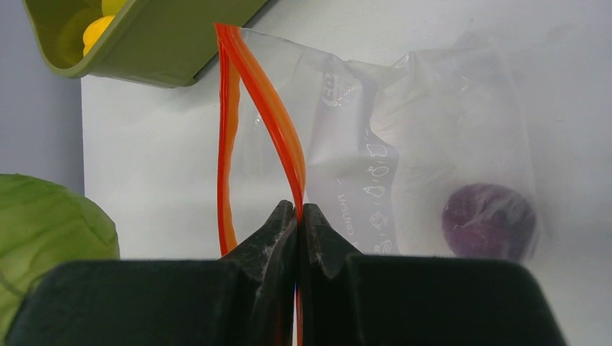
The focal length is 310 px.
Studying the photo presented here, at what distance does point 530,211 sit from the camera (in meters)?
0.289

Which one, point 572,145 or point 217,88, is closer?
point 572,145

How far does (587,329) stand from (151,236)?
1.869 feet

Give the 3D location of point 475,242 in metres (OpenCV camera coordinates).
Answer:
(0.171, 0.071, 0.308)

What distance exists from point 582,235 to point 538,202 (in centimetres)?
4.2

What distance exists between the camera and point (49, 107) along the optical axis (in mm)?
607

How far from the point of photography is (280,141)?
0.466 ft

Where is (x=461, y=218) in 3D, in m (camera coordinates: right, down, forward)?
(0.161, 0.047, 0.315)

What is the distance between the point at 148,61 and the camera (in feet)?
1.240

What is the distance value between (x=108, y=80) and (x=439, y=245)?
62.9cm

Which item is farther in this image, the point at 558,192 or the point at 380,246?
the point at 380,246

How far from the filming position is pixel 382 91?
354 millimetres

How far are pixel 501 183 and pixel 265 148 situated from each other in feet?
0.909

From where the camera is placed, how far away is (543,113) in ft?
0.938

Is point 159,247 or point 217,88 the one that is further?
point 159,247

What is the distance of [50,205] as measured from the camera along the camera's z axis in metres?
0.162

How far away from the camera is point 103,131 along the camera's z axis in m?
0.593

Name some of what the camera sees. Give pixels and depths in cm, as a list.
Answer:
- purple toy fruit (487, 220): 30.3 cm
